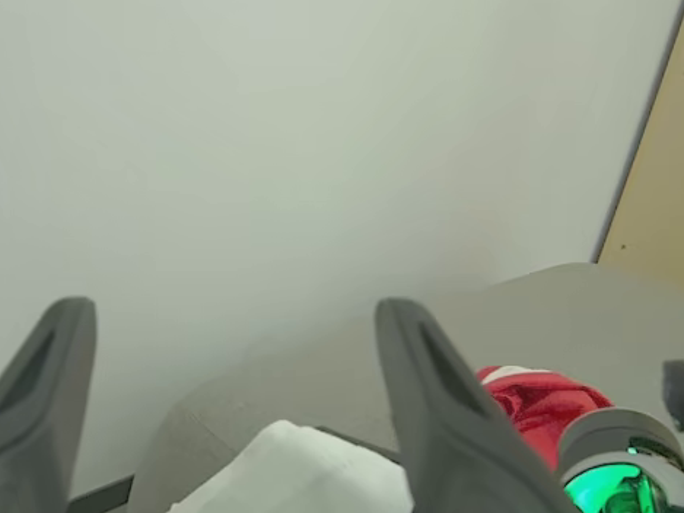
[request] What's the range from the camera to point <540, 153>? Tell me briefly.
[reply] About 5.4 feet.
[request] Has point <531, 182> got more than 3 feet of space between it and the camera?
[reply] Yes.
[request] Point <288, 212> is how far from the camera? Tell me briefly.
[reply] 3.6 feet, roughly.
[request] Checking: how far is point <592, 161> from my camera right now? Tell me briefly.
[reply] It's 6.1 feet away.
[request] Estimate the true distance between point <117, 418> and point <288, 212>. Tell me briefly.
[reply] Around 1.3 feet, point to point.
